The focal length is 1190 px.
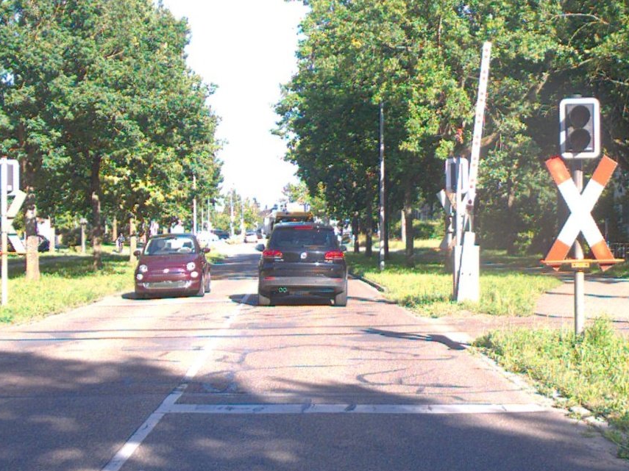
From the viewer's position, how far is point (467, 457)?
791 cm

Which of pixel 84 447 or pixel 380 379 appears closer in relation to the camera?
pixel 84 447

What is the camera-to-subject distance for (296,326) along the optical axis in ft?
61.9

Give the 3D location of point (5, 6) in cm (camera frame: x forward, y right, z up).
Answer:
(3180, -819, 579)

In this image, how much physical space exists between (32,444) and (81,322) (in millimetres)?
12467

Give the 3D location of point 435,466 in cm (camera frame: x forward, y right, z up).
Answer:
(761, 77, -141)

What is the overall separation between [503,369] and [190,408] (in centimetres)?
410

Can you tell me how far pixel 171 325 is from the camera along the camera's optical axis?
63.1 feet

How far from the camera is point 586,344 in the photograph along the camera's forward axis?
12.6 m

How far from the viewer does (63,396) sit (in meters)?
11.3

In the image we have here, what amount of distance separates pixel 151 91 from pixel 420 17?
7.90 metres

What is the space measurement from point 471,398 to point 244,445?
3.11 metres

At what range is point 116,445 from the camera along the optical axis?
330 inches

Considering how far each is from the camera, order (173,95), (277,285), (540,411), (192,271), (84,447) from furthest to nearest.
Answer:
(173,95), (192,271), (277,285), (540,411), (84,447)

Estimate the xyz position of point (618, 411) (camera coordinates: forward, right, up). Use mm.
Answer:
(9473, 2438, -1346)

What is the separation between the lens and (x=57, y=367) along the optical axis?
13.8 meters

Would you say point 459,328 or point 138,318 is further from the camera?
point 138,318

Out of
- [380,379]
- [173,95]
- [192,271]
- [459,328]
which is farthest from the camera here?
[173,95]

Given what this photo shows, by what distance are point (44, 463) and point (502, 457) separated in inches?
118

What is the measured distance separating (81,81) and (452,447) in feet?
101

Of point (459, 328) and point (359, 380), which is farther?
point (459, 328)

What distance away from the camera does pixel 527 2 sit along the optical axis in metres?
36.7

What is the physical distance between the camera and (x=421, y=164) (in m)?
51.2
